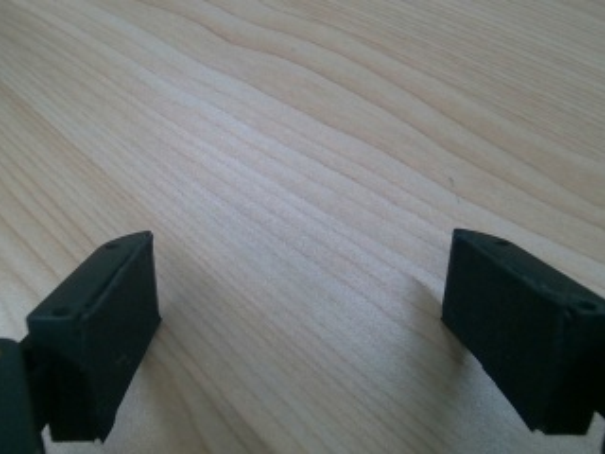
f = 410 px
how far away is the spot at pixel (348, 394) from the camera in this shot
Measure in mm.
Approximately 104 mm
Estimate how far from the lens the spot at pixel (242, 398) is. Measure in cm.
Approximately 10.2 cm
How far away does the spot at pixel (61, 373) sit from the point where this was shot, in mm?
Approximately 60 mm
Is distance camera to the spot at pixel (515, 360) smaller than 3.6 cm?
No
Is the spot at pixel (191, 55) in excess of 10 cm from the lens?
Yes
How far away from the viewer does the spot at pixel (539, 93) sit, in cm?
Approximately 16.0 cm
